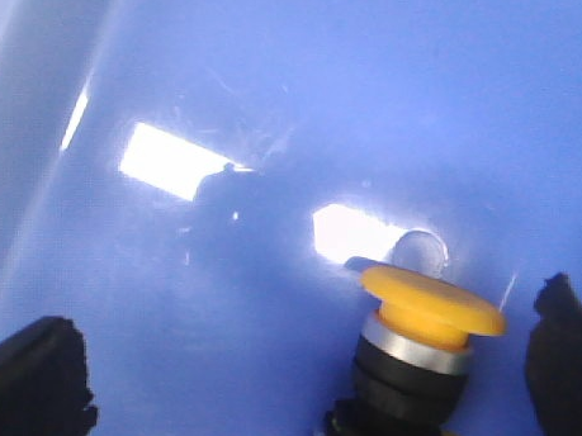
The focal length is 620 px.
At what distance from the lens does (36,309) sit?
180 mm

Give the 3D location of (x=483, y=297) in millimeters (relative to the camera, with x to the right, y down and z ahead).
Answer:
(58, 24, 186)

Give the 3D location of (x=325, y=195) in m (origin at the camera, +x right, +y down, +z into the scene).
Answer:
(0.010, -0.007, 0.184)

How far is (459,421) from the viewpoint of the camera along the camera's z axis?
187 mm

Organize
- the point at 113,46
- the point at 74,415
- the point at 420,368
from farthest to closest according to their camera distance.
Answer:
the point at 113,46 > the point at 420,368 > the point at 74,415

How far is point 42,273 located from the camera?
0.18 meters

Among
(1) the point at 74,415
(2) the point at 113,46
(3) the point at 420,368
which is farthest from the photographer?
(2) the point at 113,46

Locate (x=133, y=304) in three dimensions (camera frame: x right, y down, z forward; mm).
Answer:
(-45, 25, 182)

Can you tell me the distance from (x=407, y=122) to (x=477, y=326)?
0.213 feet

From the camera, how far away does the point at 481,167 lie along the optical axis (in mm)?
185

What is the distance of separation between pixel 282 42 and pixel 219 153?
1.48 inches

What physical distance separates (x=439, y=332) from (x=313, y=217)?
51mm

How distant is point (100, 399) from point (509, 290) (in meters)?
0.12

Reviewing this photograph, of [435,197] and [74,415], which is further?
[435,197]

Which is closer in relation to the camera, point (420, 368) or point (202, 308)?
point (420, 368)

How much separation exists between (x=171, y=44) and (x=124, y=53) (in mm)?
13

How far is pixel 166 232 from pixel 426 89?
0.09 meters

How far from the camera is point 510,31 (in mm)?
184

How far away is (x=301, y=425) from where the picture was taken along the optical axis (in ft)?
0.61

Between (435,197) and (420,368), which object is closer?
(420,368)

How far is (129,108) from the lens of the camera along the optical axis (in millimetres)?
181

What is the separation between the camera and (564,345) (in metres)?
0.09

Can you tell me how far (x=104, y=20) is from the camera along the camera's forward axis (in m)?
0.17
